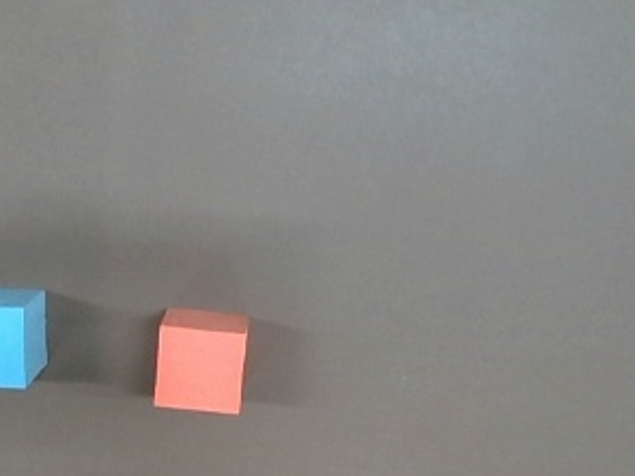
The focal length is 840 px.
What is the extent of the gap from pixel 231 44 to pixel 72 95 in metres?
0.121

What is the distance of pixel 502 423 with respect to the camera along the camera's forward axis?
2.182 ft

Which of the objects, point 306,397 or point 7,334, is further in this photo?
point 306,397

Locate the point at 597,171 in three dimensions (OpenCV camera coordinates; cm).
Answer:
(21.0, -4.9, 64.1)

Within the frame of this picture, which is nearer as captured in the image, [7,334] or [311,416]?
[7,334]

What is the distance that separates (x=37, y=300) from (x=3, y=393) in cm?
9.0

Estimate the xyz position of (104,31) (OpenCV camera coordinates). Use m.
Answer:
(-0.152, -0.146, 0.602)

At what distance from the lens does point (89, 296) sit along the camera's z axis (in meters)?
0.628

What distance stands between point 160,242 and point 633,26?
38.2 centimetres

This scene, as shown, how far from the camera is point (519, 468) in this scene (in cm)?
67.1

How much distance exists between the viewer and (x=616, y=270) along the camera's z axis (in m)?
0.653

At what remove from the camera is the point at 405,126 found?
0.626 metres

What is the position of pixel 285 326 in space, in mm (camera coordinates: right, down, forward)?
(-25, 69, 642)

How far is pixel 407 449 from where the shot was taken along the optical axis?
0.663 meters

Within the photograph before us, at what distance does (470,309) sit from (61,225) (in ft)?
1.043

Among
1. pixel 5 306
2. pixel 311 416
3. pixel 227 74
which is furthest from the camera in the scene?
pixel 311 416

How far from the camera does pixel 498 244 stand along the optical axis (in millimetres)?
644

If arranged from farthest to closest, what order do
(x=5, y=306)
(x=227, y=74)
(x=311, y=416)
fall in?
(x=311, y=416) > (x=227, y=74) > (x=5, y=306)

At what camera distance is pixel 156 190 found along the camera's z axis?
0.621 metres

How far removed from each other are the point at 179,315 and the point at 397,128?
212 millimetres

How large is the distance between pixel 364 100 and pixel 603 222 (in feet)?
0.676

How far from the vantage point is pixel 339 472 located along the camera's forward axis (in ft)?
2.172

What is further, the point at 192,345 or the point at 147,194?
the point at 147,194
